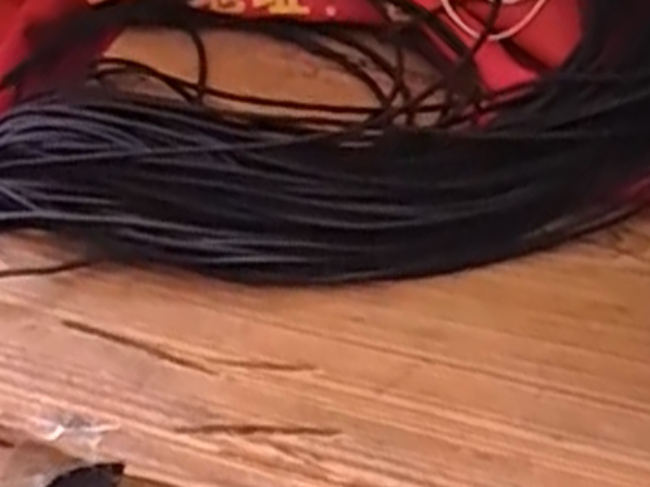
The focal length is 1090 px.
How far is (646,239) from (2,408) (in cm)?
23.2

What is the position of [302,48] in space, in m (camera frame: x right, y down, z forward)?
(-0.009, -0.081, 0.454)

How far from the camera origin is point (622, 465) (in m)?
0.34

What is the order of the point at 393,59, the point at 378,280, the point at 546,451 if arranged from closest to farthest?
1. the point at 546,451
2. the point at 378,280
3. the point at 393,59

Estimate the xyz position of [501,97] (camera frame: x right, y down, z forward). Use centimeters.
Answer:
(6.7, -5.5, 41.0)

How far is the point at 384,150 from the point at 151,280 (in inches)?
3.76

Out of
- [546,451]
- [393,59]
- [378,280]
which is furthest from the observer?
[393,59]

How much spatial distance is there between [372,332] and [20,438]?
11.8 cm

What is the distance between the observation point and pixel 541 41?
1.400 feet

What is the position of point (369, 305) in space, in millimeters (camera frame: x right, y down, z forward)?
(16, 22, 379)

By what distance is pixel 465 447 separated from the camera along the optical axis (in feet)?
1.13

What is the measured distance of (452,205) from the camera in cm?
39.2

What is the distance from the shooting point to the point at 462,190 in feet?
1.30

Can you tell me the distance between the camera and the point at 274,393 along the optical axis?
35.5 centimetres

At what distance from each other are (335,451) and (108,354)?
0.08 metres

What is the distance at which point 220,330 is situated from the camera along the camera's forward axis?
0.37m

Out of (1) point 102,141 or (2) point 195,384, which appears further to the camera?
(1) point 102,141

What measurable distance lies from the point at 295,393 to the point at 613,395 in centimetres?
10.5

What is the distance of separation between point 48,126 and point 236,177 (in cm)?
7.8

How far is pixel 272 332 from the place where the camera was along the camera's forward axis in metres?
0.37

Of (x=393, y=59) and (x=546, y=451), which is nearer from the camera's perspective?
(x=546, y=451)

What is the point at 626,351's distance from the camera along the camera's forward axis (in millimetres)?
369

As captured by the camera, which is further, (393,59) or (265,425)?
(393,59)
